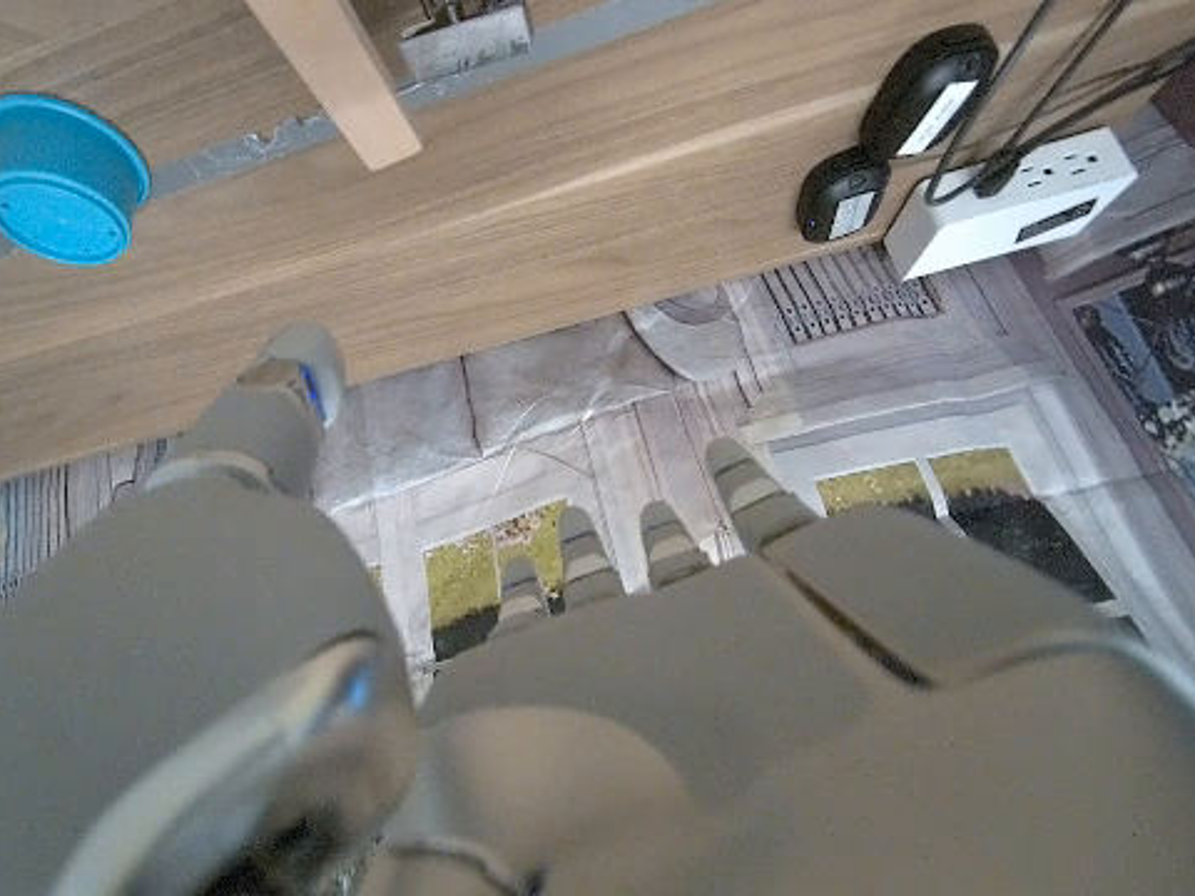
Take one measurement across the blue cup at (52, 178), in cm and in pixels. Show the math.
Real span ≈ 7.4 cm
Opposite edges: (26, 247), (80, 108)
Span in the image = √((80 − 26)² + (247 − 108)²) = 149 px
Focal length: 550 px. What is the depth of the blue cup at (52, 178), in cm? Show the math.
Depth = focal length × real span / span in the image = 550 × 7.4 / 149 = 27.3 cm
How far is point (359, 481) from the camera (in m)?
0.554
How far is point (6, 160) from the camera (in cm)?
27.2
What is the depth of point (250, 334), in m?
0.476
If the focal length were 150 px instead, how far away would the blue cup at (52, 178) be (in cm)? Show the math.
Depth = focal length × real span / span in the image = 150 × 7.4 / 149 = 7.4 cm
